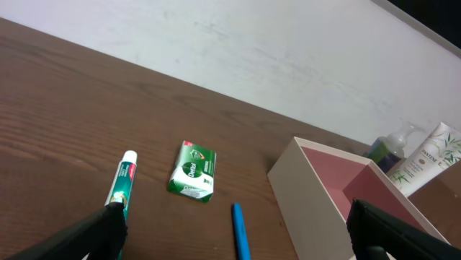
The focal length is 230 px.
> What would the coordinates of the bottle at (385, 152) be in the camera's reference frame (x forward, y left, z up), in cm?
(57.0, -37.4, -5.4)
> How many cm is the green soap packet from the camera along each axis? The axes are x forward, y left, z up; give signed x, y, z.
(29.8, 5.3, -6.8)
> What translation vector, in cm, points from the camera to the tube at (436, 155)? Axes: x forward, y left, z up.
(44.6, -39.2, -4.8)
